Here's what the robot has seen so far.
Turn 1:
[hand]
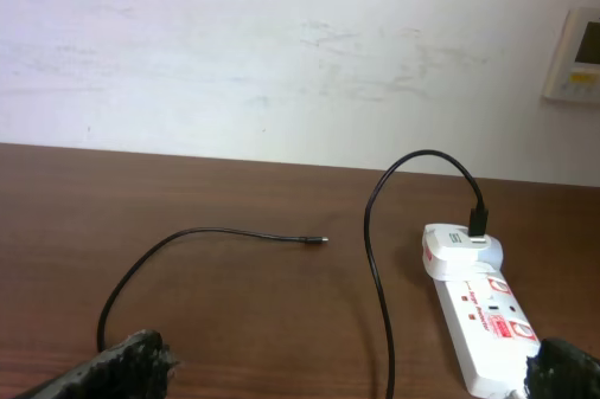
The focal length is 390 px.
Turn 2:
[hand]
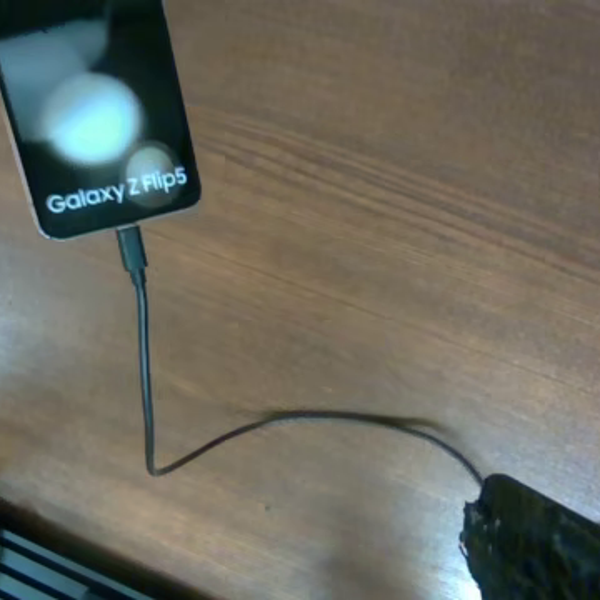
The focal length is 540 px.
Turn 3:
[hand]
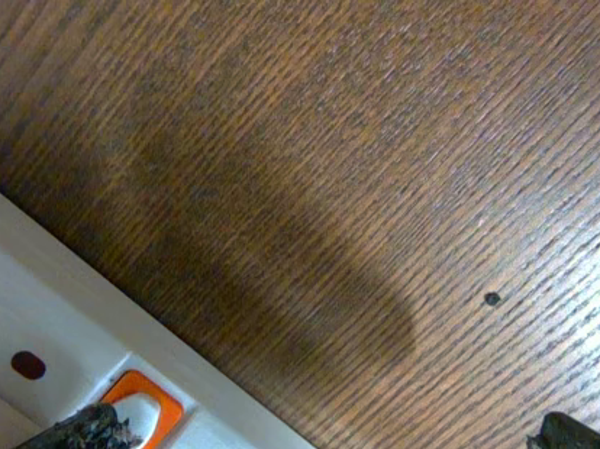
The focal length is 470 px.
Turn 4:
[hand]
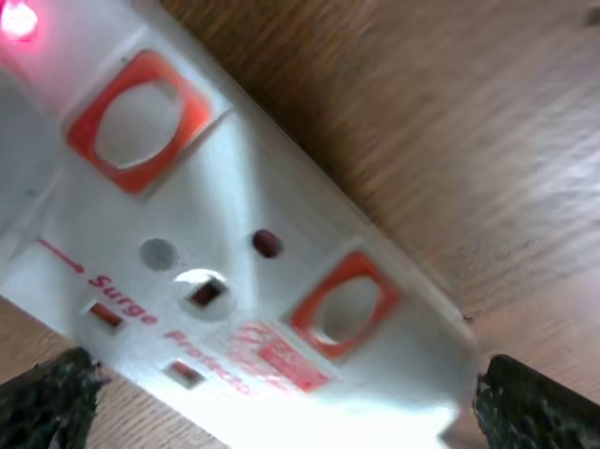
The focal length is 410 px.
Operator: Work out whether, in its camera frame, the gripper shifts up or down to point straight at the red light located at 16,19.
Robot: up
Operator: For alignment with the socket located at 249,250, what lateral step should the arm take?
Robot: left: 0.8 centimeters
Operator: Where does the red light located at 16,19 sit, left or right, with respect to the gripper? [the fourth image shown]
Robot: left
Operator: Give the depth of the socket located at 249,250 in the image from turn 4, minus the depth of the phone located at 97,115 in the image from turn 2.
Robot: -13.1 centimeters
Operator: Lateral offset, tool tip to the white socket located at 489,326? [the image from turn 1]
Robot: right: 10.9 centimeters
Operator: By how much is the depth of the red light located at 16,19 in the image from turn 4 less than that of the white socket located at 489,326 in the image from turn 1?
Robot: 24.9 centimeters
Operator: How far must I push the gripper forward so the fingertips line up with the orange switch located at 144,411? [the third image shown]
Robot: 0.7 centimeters
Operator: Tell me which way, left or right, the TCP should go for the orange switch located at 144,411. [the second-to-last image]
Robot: left
